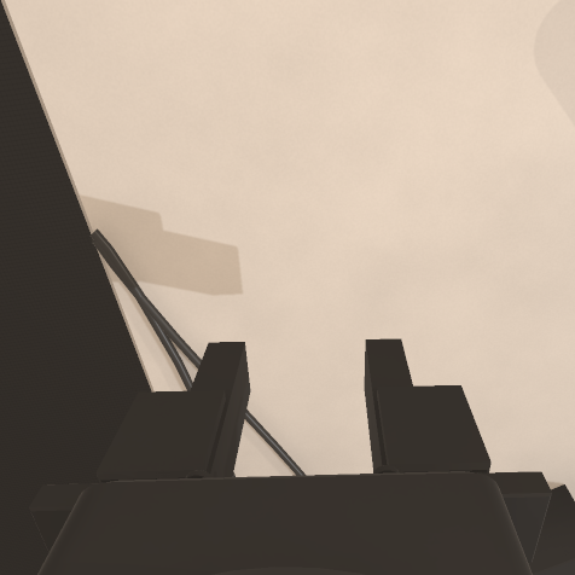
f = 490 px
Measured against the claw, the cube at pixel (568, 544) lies right.
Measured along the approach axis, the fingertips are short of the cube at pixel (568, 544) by 14 millimetres.
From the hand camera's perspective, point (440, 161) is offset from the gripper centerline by 51 millimetres up.
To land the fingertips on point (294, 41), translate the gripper 2 millimetres left, 86 millimetres up and 37 millimetres forward.
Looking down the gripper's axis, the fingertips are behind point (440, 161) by 39 millimetres.
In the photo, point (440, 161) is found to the right of the gripper.
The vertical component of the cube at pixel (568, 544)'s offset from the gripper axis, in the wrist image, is 109 millimetres down.
